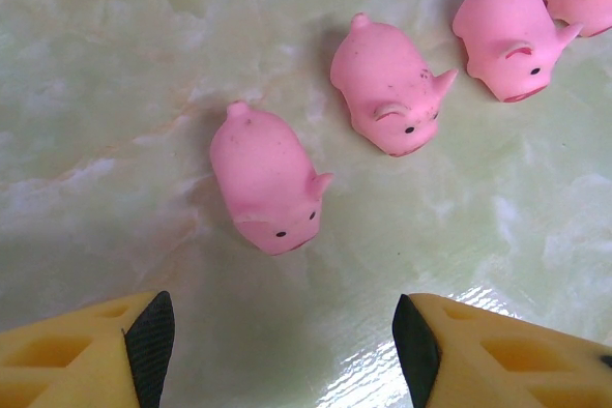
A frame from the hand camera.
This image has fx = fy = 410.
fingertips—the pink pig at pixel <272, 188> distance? 3.3 cm
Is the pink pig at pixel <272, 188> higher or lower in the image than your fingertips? higher
